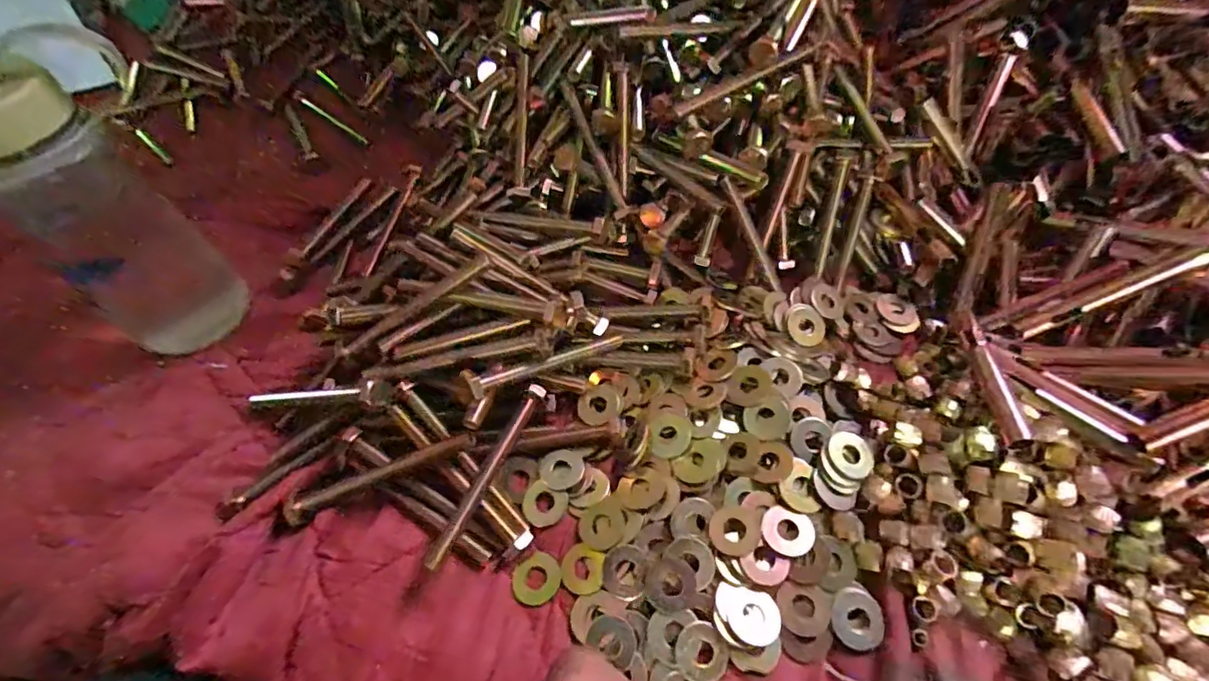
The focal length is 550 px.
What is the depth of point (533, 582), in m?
0.268
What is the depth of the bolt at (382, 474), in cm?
28.2
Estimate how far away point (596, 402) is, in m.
0.317
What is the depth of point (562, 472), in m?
0.295
